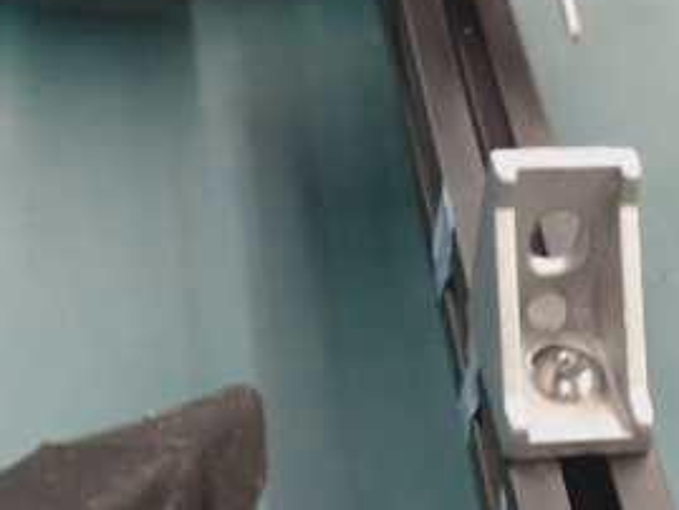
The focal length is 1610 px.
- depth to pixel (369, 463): 9.5 inches
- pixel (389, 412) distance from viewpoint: 9.9 inches
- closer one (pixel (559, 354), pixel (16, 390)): pixel (559, 354)
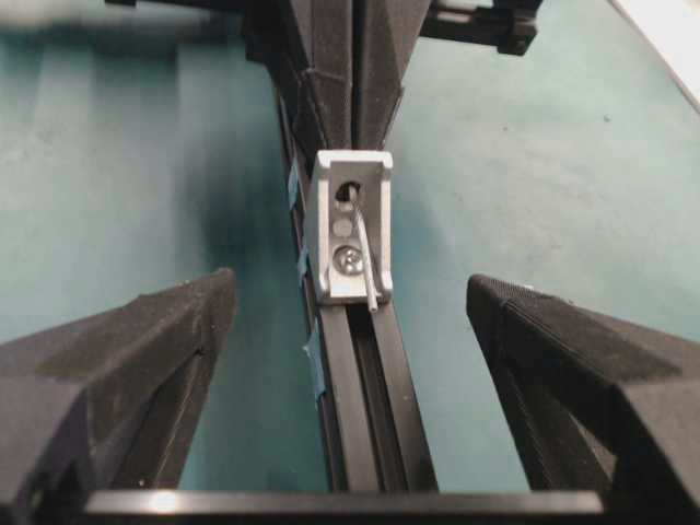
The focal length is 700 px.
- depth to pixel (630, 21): 15.0 inches
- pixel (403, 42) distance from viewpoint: 7.1 inches
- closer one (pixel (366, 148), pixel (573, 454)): pixel (573, 454)
